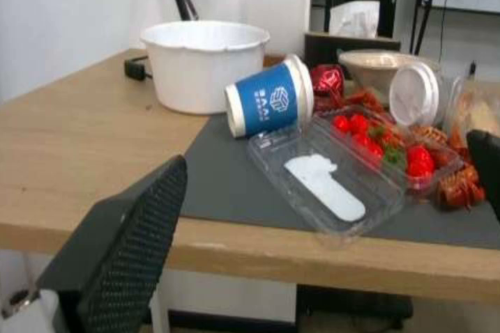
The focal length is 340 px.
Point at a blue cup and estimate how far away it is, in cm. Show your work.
Position in the image: (272, 99)
Endpoints: (226, 105), (311, 86)
Apparent span = sqrt((311 - 226)^2 + (105 - 86)^2) = 87 px
Physical span ≈ 12.0 cm
Depth = focal length * physical span / apparent span = 340 * 12.0 / 87 = 46.9 cm
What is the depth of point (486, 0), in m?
2.529
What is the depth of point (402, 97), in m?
0.528
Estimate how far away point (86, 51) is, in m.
0.910
